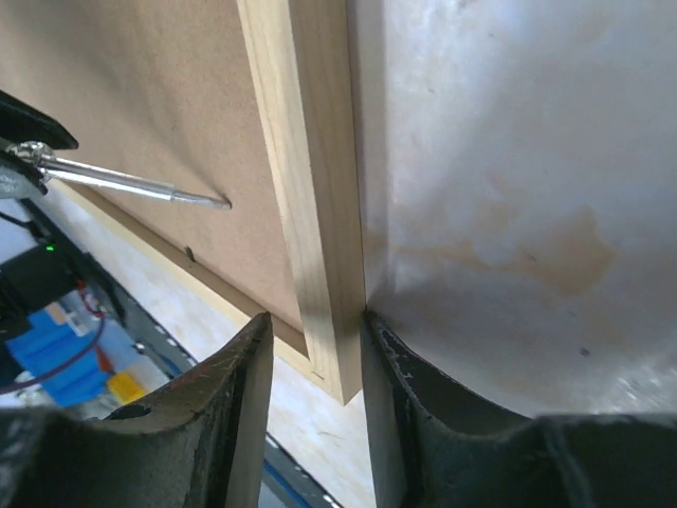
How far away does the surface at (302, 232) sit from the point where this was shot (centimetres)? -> Close to 12.0 centimetres.
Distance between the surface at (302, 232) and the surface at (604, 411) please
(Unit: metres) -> ~0.082 metres
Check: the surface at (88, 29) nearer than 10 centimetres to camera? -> no
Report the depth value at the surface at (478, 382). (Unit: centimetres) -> Its depth is about 12.8 centimetres.
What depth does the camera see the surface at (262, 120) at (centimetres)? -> Looks like 10.5 centimetres.
